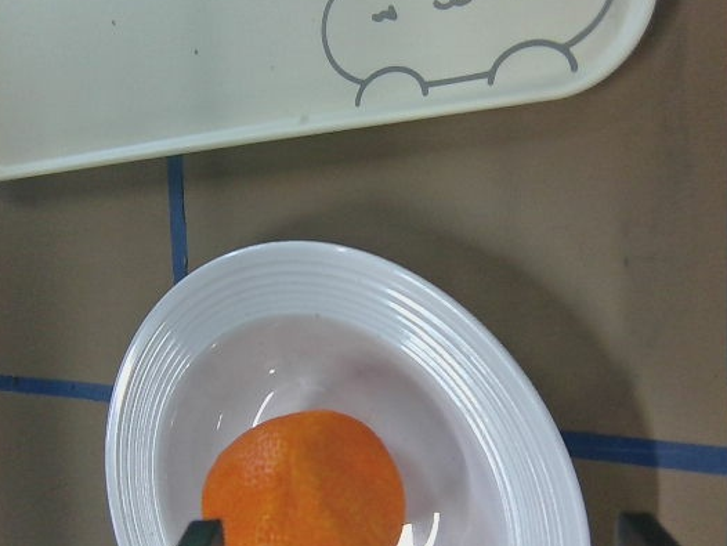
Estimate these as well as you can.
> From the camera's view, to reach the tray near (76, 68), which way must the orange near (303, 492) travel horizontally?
left
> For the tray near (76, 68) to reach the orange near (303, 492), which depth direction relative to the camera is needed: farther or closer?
closer
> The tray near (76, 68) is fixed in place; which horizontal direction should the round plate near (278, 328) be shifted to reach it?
left
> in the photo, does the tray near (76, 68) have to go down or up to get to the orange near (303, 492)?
down
